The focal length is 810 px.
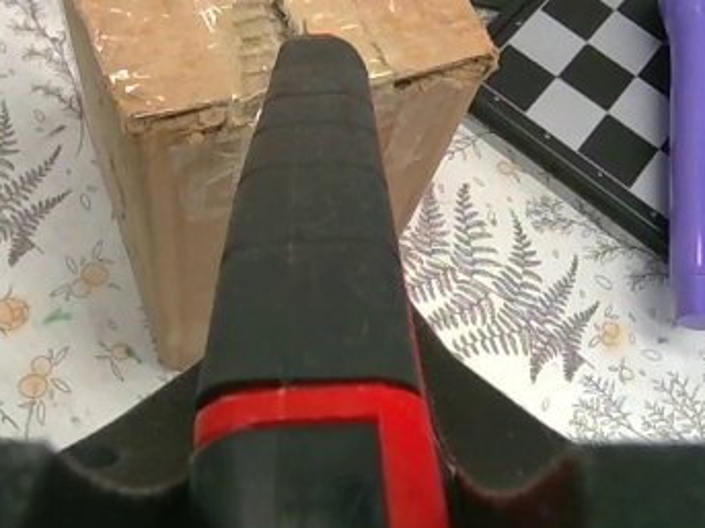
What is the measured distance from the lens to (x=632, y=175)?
0.45 metres

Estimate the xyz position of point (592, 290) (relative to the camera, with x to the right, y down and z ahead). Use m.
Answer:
(0.130, 0.014, 0.439)

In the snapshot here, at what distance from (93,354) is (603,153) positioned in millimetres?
291

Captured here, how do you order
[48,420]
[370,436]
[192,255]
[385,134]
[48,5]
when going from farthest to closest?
[48,5]
[48,420]
[192,255]
[385,134]
[370,436]

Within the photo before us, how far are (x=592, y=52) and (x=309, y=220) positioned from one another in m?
0.44

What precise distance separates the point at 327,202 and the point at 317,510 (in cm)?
3.9

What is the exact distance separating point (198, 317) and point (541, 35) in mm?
285

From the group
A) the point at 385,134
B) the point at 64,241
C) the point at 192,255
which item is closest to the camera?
the point at 385,134

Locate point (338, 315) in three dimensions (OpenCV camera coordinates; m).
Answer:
(-0.001, 0.005, 0.074)

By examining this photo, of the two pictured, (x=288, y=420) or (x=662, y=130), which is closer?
(x=288, y=420)

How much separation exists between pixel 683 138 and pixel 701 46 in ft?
0.19

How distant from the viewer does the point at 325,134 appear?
10.3 centimetres

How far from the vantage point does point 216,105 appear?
0.646ft

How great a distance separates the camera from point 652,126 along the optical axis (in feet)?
1.51

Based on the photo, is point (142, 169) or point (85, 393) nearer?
point (142, 169)

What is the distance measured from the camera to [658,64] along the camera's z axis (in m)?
0.48

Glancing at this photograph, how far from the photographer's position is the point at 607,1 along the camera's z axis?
1.623 feet

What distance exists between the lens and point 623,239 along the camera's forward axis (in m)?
0.46

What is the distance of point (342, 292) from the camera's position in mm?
76

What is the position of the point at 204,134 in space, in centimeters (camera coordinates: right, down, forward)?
(-3.7, -3.2, 20.0)

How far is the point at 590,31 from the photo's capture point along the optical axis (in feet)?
1.58

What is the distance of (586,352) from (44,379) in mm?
270

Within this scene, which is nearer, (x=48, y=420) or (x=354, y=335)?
(x=354, y=335)
